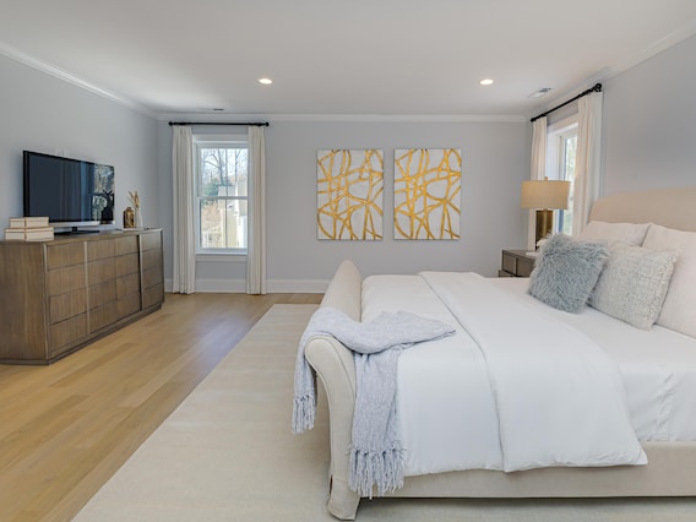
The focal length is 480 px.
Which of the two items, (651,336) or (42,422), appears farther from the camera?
(42,422)

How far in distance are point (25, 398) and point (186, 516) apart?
1.84 metres

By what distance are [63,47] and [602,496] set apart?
465 centimetres

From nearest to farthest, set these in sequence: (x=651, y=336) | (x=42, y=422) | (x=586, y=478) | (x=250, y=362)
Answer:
(x=586, y=478), (x=651, y=336), (x=42, y=422), (x=250, y=362)

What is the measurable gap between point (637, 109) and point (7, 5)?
4579mm

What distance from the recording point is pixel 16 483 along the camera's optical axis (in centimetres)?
209

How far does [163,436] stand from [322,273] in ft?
14.3

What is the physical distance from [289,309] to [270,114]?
2.74 metres

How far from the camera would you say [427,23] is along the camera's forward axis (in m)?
3.24

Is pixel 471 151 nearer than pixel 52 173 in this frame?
No

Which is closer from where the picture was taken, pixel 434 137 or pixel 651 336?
pixel 651 336

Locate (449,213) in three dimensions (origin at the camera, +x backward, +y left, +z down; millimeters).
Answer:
(-6521, -1390, -648)

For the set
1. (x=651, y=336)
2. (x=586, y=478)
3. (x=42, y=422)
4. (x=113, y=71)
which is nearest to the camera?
(x=586, y=478)

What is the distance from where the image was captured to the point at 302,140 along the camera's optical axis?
21.6ft

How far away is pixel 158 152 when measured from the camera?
21.9 ft

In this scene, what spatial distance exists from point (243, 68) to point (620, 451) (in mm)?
4084

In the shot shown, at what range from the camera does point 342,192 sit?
657 centimetres

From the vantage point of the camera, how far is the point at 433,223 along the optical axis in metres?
6.54

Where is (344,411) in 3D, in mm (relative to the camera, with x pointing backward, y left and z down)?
(-1779, 11, 561)

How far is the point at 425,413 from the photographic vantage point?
69.5 inches

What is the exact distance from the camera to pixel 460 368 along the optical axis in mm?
1805

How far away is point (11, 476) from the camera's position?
2.14m

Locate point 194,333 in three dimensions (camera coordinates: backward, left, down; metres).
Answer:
(-4.58, 1.48, 0.70)
